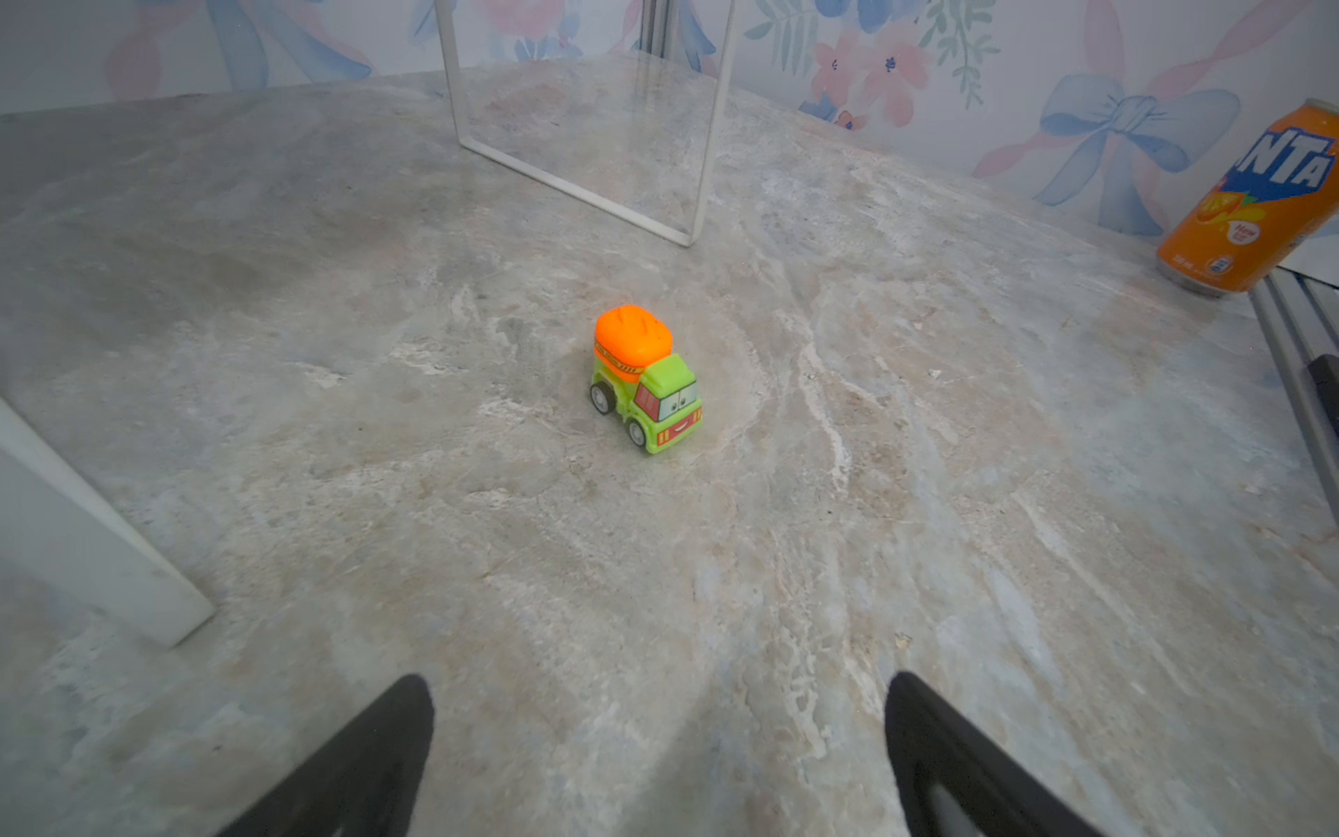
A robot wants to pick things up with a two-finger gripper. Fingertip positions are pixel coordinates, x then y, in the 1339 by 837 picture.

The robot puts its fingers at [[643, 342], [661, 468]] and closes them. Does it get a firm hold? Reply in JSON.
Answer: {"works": true}

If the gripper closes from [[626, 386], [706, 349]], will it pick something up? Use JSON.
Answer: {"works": false, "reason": "finger_hits_object"}

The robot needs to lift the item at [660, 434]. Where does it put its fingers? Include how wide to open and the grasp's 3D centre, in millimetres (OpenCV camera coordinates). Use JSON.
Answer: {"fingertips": [[577, 439], [688, 358]], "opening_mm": 70, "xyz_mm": [-9, -13, 199]}

